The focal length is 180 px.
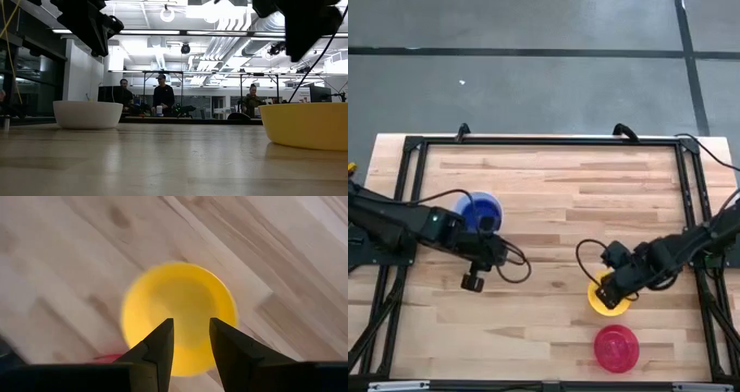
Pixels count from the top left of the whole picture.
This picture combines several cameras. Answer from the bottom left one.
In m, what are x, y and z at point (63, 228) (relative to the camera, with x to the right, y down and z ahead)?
(-0.158, -0.091, 0.238)

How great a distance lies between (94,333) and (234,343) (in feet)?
0.760

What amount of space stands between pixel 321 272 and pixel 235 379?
0.213 metres

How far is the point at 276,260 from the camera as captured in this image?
0.699 feet

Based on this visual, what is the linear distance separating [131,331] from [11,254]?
22.2cm

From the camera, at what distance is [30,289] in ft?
0.830

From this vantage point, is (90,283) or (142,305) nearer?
(142,305)

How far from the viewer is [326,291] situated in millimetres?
211

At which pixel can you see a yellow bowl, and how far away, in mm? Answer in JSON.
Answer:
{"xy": [179, 313], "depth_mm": 228}

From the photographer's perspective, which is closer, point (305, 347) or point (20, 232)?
point (305, 347)

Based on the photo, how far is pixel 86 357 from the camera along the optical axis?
0.256 metres

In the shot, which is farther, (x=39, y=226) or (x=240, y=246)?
(x=39, y=226)

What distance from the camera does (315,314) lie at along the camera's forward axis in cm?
21.5

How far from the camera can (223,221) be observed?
0.215 metres

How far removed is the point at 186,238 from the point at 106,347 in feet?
0.615

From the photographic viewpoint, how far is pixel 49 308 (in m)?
0.253

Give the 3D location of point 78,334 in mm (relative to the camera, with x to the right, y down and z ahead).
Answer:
(-144, 57, 253)

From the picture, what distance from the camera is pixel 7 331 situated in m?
0.265
